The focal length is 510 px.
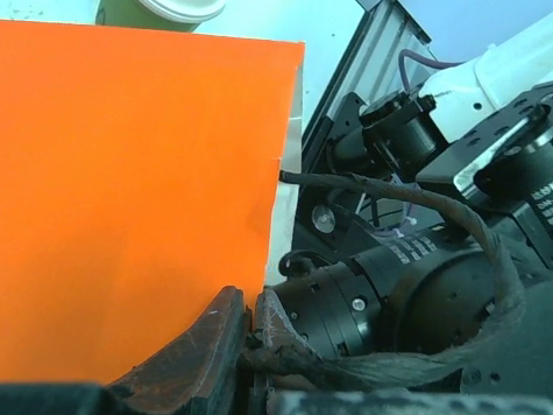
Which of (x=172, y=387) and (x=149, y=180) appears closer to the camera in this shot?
(x=172, y=387)

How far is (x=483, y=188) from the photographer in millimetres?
211

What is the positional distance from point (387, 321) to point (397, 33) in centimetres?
62.3

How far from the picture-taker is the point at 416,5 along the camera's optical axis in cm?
73.2

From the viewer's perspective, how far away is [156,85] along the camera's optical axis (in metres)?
0.21

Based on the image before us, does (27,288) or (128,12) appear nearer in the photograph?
(27,288)

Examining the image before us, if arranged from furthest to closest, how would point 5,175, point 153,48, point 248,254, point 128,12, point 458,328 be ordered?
1. point 128,12
2. point 153,48
3. point 5,175
4. point 248,254
5. point 458,328

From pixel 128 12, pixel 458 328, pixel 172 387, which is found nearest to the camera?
pixel 172 387

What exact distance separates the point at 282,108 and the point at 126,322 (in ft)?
0.33

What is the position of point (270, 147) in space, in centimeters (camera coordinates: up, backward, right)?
(2.2, -19.2, -0.2)

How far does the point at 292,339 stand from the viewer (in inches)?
3.95

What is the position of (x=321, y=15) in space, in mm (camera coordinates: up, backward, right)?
(235, -638, 56)

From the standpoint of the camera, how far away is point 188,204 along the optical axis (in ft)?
0.60

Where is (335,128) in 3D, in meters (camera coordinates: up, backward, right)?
(0.088, -0.576, 0.067)

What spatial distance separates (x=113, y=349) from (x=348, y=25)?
595 mm

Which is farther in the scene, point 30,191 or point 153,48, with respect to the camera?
point 153,48

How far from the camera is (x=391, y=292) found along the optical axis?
0.19 meters

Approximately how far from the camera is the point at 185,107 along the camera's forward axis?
202mm

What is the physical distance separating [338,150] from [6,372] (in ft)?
1.41

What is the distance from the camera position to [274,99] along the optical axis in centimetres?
20.3

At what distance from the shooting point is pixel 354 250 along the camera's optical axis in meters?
0.54

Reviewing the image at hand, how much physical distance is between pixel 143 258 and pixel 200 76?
0.264ft

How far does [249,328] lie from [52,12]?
1.315ft
